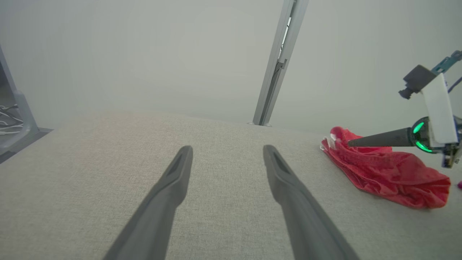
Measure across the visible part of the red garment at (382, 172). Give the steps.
Real size ≈ 7.1 cm
Edge pixels: (375, 194), (391, 151)
Size in the image = √((391 - 375)² + (194 - 151)²) = 46 px
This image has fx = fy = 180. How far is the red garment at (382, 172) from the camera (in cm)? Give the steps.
Depth = focal length × real size / size in the image = 180 × 7.1 / 46 = 27.8 cm
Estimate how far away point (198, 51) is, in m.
0.594
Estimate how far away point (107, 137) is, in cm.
31.4
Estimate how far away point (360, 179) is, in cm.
27.9
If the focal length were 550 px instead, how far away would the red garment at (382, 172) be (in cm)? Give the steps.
Depth = focal length × real size / size in the image = 550 × 7.1 / 46 = 84.9 cm
